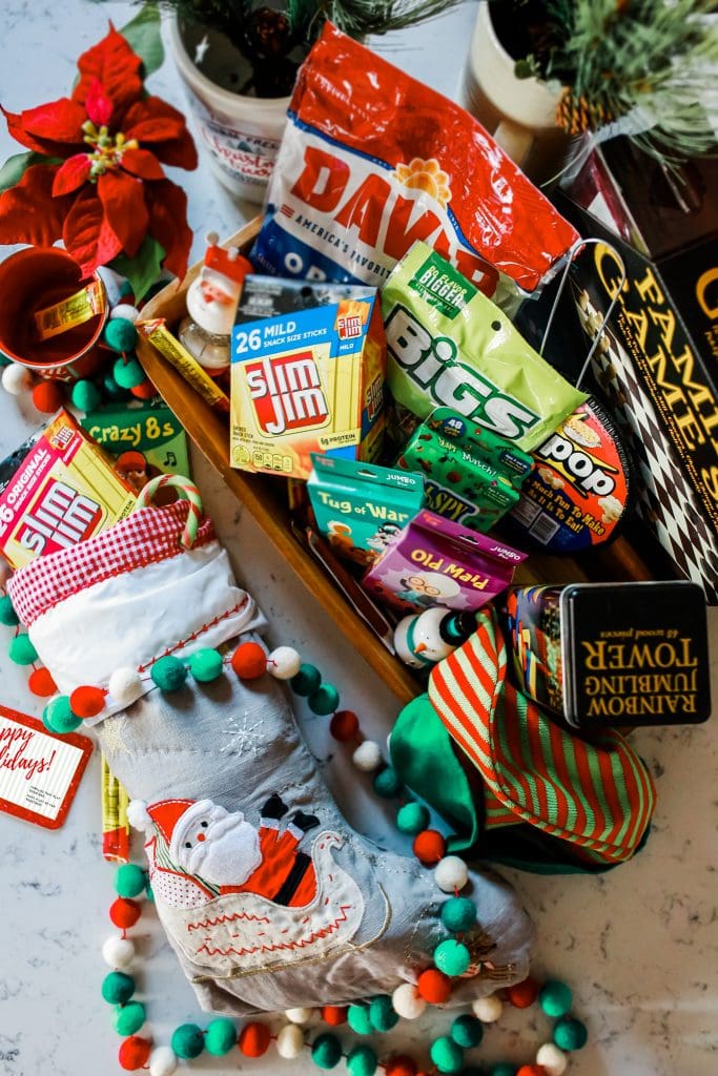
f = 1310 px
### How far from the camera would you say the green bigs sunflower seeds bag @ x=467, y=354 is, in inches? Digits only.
37.0

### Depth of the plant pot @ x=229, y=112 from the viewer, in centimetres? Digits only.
92.9

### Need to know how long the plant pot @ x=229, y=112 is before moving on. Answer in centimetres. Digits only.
15.0

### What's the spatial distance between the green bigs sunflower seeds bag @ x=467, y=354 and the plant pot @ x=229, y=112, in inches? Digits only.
9.5

